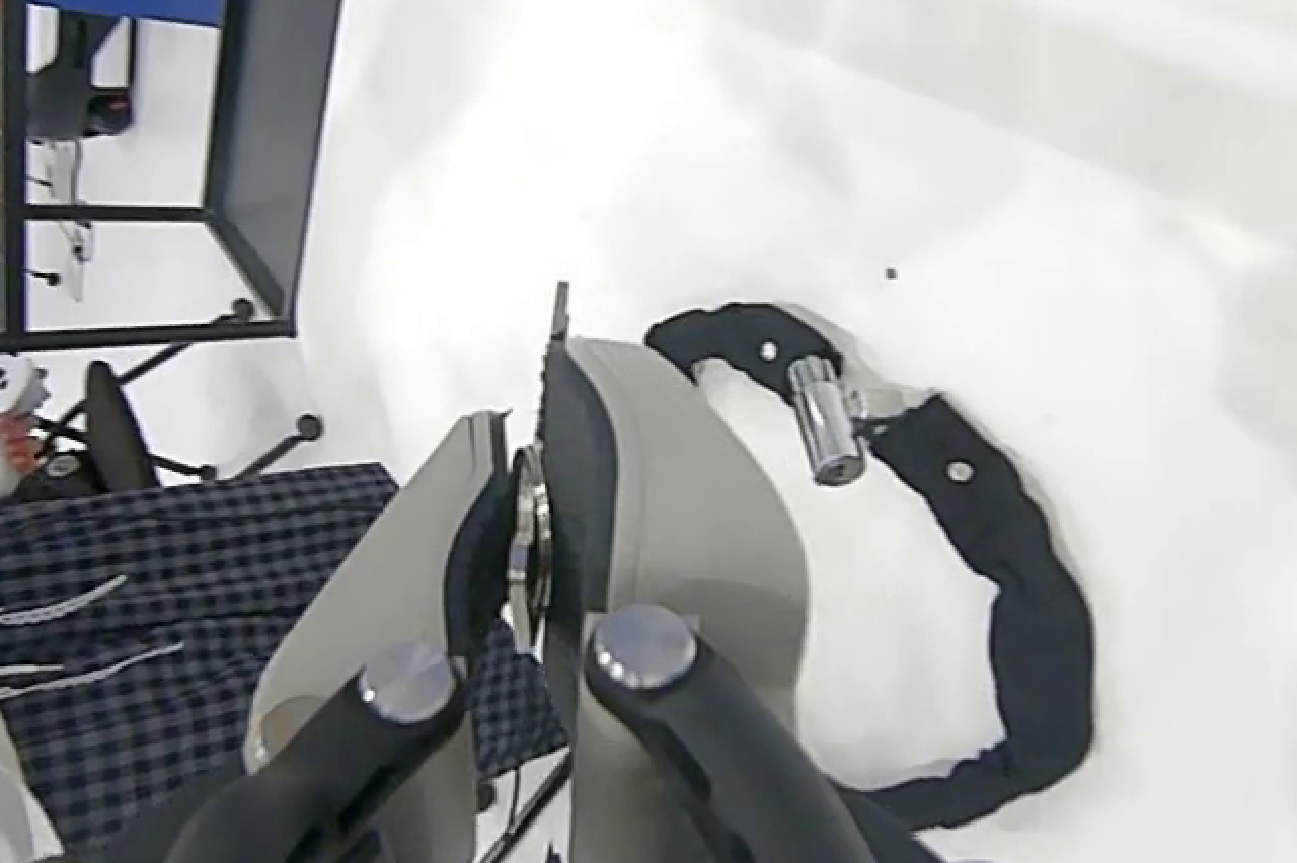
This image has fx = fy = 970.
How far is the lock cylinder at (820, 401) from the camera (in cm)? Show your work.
Physical size ≈ 5.1 cm
Endpoints: (808, 355), (843, 485)
Apparent size = √((843 - 808)² + (485 - 355)²) = 135 px
Distance from the camera = focal length × physical size / apparent size = 970 × 5.1 / 135 = 36.6 cm
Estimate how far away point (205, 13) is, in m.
1.902
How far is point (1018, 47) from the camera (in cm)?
31.4
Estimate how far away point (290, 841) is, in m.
0.071
